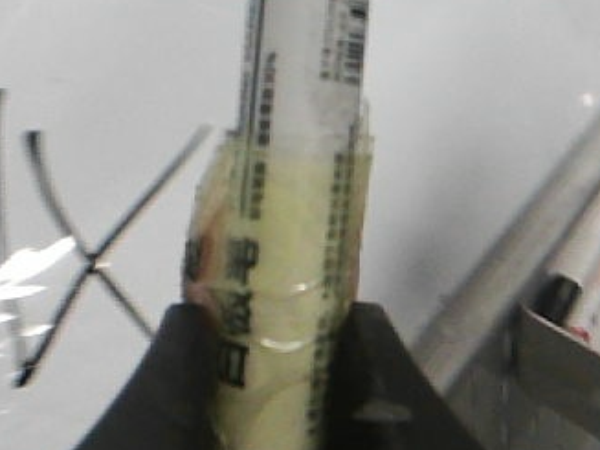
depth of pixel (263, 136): 4 in.
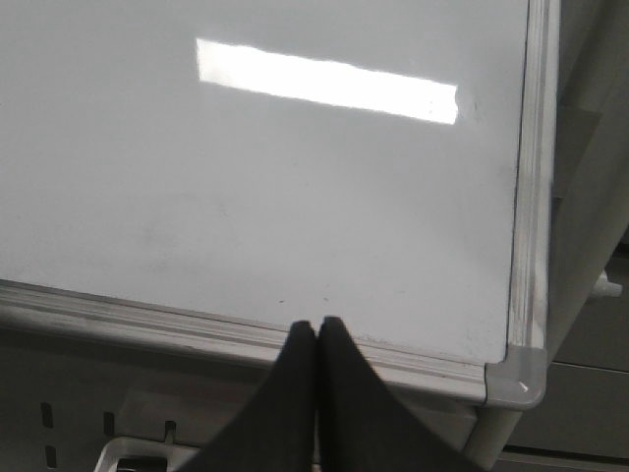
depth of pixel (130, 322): 9 in.
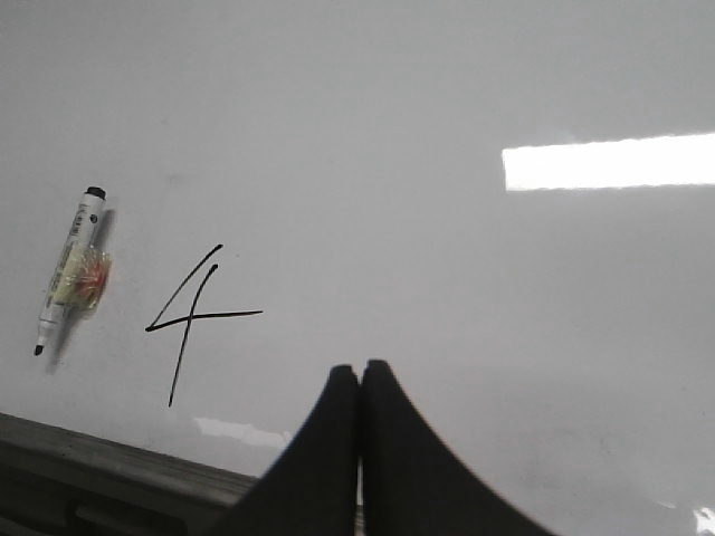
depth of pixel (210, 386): 14 in.
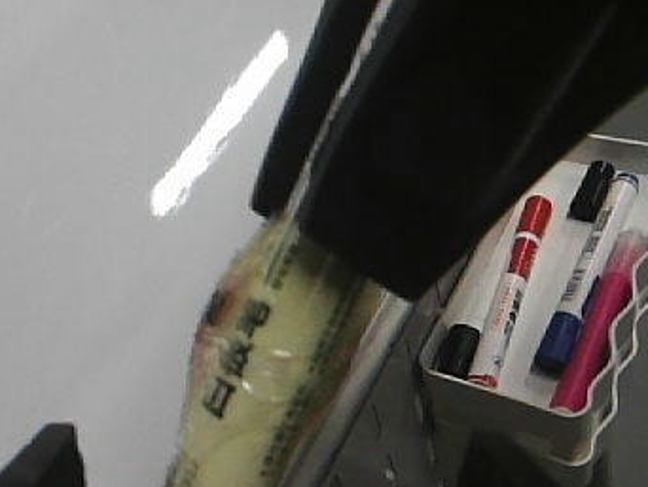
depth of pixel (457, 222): 5 in.
